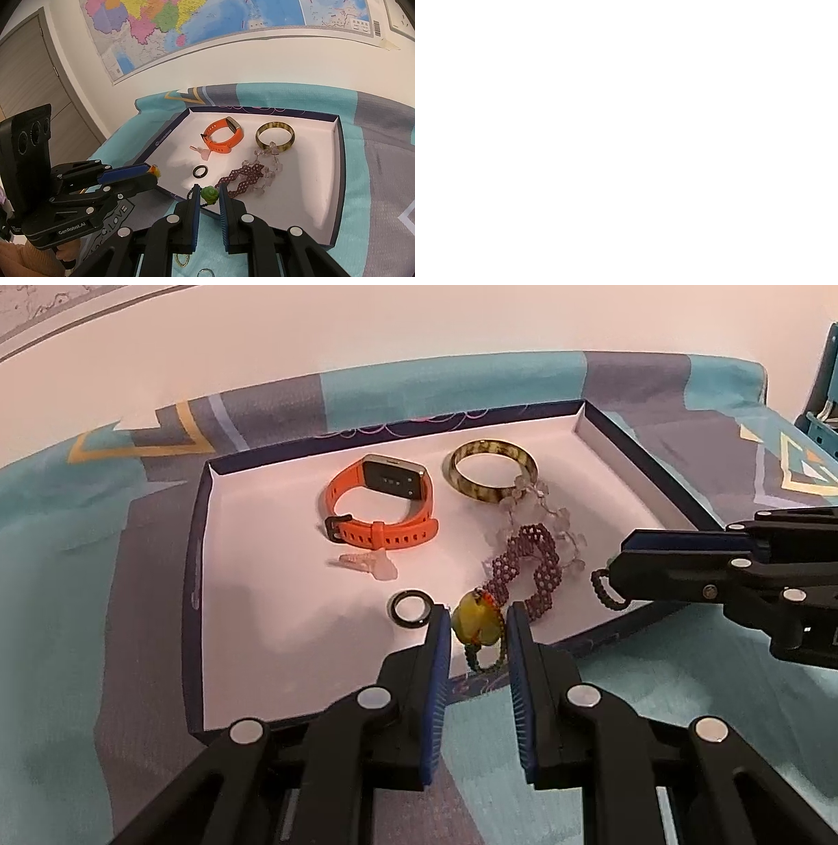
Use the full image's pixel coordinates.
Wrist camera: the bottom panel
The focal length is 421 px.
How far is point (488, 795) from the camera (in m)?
0.143
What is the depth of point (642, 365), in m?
0.426
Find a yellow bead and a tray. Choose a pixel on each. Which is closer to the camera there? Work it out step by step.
Yellow bead: at (476, 619), depth ~ 12.1 cm
Tray: at (195, 561), depth ~ 18.5 cm
Compare the depths: 12.1 < 18.5
Closer to the camera: yellow bead
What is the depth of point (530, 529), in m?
0.247
